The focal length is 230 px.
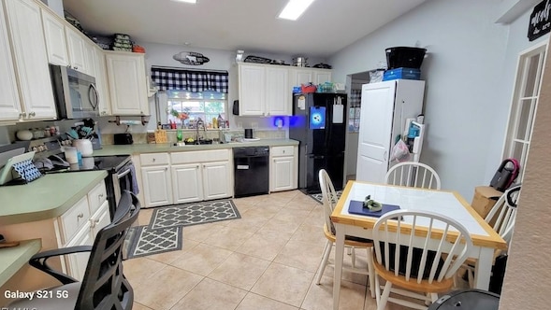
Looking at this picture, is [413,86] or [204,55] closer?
[413,86]

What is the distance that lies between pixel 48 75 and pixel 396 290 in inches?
114

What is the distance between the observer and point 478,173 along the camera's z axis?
2.08 meters

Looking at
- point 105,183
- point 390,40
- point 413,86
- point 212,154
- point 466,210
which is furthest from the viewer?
point 212,154

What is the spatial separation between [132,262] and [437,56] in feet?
11.9

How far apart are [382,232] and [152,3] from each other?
9.63 ft

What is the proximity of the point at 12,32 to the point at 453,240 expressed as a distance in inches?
115

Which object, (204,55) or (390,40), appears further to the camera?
(204,55)

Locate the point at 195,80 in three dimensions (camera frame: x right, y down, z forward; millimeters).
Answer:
(-1302, -1213, 3845)

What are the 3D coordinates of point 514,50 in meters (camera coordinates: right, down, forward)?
(1.84, -0.80, 1.74)

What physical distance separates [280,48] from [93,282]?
154 inches

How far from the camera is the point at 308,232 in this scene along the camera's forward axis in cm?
274

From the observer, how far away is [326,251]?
6.21ft

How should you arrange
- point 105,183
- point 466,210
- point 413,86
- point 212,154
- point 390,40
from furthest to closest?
point 212,154 → point 390,40 → point 413,86 → point 105,183 → point 466,210

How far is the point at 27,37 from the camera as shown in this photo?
5.45ft

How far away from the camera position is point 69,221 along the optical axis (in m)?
1.36

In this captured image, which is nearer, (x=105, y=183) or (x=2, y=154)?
(x=2, y=154)

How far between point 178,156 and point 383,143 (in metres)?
2.72

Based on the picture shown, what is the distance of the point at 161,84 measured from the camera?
3695 mm

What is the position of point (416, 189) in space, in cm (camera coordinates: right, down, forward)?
(120, 29, 195)

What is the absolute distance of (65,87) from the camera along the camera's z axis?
6.49 ft

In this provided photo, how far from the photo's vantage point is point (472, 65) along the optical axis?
2057mm

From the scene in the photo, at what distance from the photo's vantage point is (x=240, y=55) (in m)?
3.80
